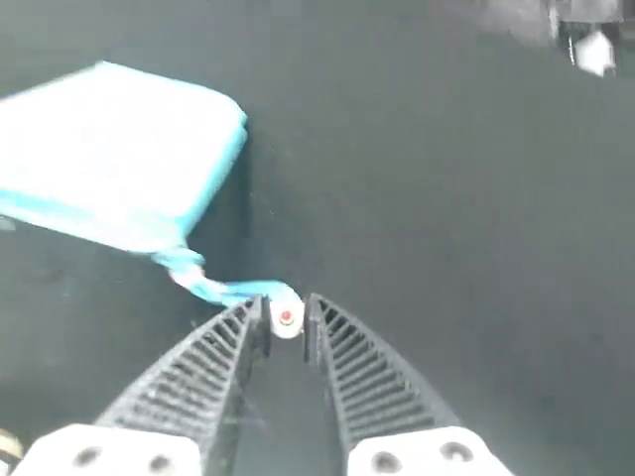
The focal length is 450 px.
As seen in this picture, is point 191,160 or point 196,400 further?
point 191,160

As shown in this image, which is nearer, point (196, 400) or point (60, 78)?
point (196, 400)

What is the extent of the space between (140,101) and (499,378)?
0.340 m

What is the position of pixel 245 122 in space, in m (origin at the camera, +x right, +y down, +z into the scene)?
(-0.058, -0.096, 0.394)

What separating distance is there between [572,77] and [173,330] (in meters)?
0.415

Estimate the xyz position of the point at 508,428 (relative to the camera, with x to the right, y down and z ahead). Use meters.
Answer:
(0.136, 0.137, 0.314)

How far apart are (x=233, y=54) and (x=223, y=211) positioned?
0.157 metres

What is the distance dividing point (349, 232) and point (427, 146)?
0.106 meters

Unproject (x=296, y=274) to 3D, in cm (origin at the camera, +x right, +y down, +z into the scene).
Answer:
(-1.2, 3.3, 35.0)

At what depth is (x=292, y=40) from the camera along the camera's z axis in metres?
0.425

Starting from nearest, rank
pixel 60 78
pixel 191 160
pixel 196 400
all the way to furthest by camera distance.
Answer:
pixel 196 400 → pixel 191 160 → pixel 60 78

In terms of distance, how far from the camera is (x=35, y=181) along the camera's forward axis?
9.79 inches

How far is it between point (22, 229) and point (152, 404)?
0.333 meters

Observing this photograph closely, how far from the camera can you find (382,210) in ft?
1.215

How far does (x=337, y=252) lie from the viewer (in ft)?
1.171

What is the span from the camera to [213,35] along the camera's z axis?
0.424 meters

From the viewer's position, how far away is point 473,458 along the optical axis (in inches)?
2.99

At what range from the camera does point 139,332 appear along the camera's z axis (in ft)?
1.087

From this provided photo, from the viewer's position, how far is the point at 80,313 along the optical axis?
33.4cm

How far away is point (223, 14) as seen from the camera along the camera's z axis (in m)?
0.433

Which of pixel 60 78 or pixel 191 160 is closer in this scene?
pixel 191 160

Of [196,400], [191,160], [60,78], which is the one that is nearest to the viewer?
[196,400]

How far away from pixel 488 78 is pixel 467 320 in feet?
0.739
